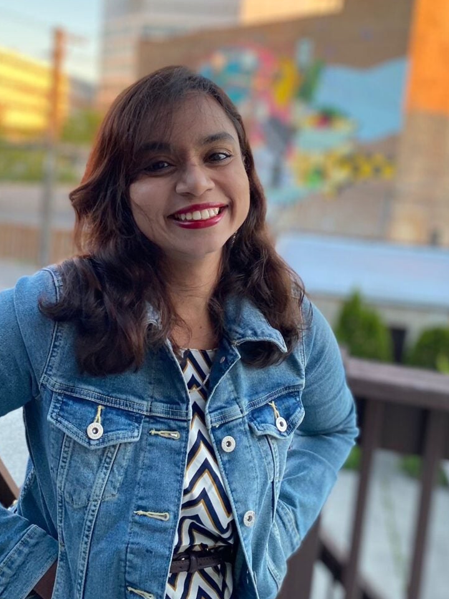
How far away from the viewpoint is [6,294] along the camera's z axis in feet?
2.50

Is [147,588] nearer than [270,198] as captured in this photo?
Yes

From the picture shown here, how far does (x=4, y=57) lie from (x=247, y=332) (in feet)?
106

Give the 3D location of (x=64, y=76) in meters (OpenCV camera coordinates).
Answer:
(-4.47, -6.24, 17.33)

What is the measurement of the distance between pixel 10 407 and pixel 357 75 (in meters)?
16.5

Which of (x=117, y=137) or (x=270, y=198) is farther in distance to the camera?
(x=270, y=198)

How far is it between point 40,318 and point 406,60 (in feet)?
52.9

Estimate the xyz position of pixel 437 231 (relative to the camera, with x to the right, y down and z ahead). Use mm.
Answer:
(5246, -1704, 16109)

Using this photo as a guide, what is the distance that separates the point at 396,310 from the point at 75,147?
62.6 ft

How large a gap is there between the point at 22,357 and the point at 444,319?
9.52 meters

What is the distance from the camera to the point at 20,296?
2.47ft

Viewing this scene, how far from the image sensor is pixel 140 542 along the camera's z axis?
0.76 metres

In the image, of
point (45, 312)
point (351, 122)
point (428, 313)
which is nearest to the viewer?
point (45, 312)

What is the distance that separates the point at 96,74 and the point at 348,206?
3034 cm

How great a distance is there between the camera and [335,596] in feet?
15.7

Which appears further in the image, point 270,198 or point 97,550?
point 270,198

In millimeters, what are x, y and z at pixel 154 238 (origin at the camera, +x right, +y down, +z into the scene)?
(-88, -77, 795)

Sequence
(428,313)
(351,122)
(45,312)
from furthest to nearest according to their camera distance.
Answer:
(351,122)
(428,313)
(45,312)

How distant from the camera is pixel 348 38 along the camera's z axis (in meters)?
15.8

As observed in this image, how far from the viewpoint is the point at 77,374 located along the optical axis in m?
0.76

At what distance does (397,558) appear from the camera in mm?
6077

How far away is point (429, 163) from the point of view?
15.7m

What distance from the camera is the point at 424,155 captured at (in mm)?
15700
